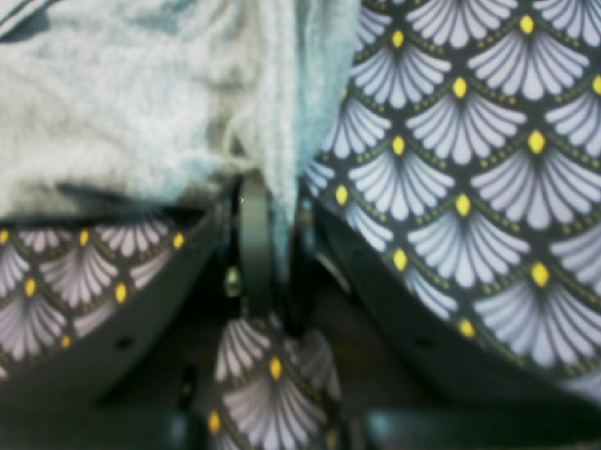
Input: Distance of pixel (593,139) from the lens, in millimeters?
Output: 106 millimeters
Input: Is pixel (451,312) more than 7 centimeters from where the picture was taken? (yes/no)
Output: yes
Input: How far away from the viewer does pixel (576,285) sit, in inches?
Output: 4.0 inches
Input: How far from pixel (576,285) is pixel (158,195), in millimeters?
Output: 125 millimeters
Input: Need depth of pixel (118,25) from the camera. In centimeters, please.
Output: 12.1 centimeters
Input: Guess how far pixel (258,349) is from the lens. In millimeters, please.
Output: 108 millimeters
